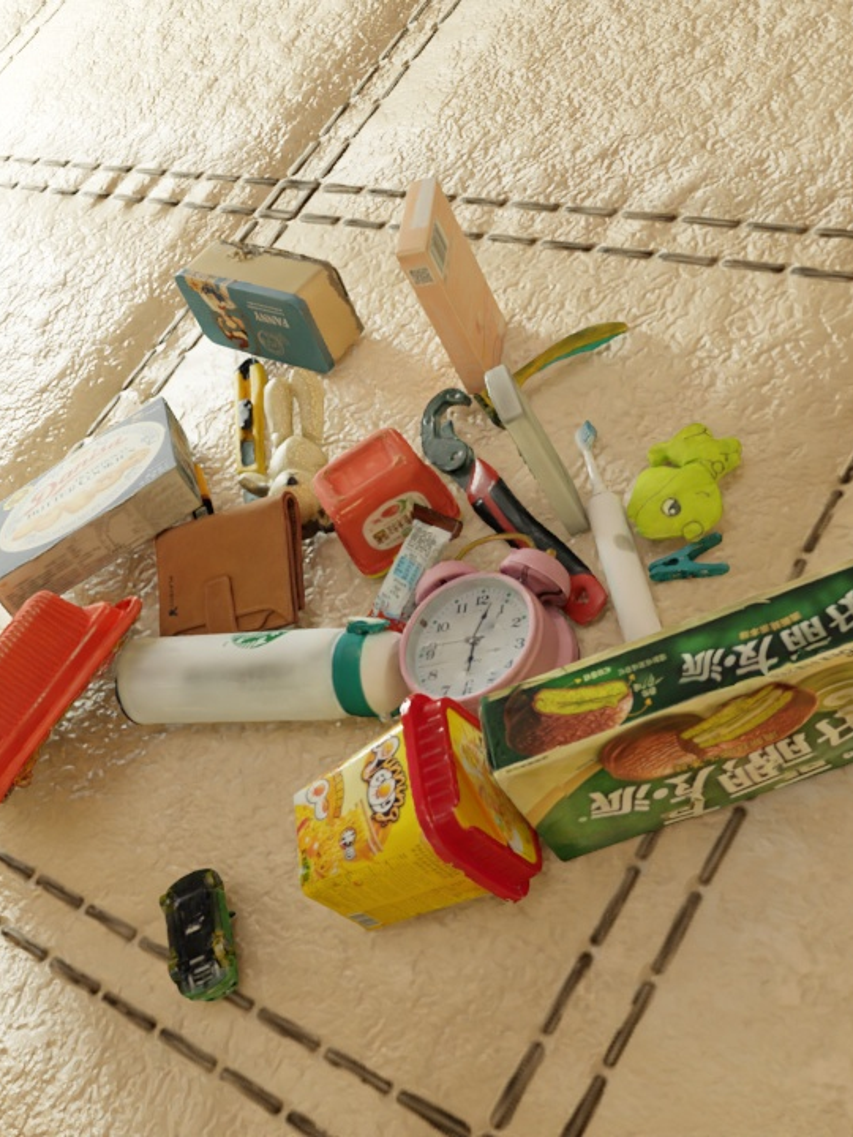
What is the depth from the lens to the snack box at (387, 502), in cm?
108.9
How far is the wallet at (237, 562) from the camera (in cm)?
111.8
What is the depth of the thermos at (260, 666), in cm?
104.0
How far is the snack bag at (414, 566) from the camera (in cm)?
104.6
